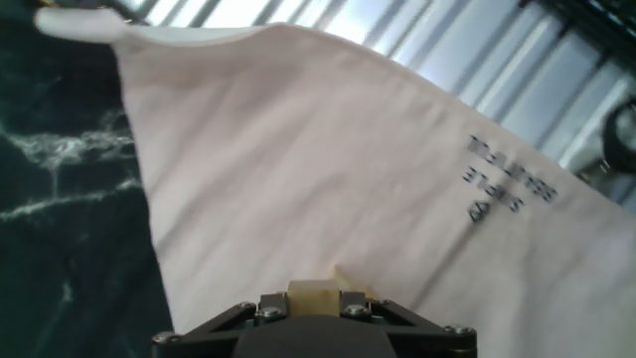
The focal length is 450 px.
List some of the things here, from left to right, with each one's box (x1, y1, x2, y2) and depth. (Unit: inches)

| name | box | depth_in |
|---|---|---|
| white cloth | [108, 25, 636, 358] | 14.0 |
| black plastic part | [602, 97, 636, 174] | 12.4 |

